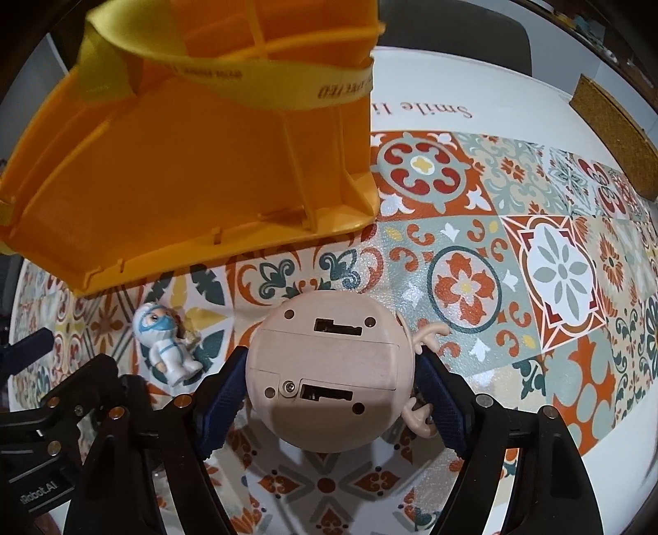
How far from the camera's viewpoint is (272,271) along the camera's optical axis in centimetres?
15.1

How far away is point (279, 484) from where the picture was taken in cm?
10.5

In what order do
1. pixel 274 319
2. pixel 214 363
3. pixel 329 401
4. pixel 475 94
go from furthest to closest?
pixel 475 94 → pixel 214 363 → pixel 274 319 → pixel 329 401

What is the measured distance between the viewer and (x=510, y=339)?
12.1 cm

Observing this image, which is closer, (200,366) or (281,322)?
(281,322)

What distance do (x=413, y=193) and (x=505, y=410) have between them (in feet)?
0.478

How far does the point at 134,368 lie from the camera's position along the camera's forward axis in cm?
13.5

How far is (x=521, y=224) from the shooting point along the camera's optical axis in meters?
0.147

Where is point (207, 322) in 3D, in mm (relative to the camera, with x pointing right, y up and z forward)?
(-77, -24, 143)

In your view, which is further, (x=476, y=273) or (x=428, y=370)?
(x=476, y=273)

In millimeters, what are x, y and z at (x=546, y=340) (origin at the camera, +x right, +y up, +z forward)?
(137, -36, 116)

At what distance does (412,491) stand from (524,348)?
10.5 cm

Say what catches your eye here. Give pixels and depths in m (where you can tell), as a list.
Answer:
- round pale-pink toy (329, 371): 0.091 m
- cork mat (613, 128)
- white table (473, 82)
- tiled-pattern mat (555, 280)

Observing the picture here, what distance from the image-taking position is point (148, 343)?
0.112m

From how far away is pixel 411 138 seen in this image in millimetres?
186

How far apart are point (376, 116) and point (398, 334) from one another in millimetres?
210

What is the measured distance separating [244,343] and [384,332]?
0.082 meters

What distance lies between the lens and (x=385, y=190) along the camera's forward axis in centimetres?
16.6
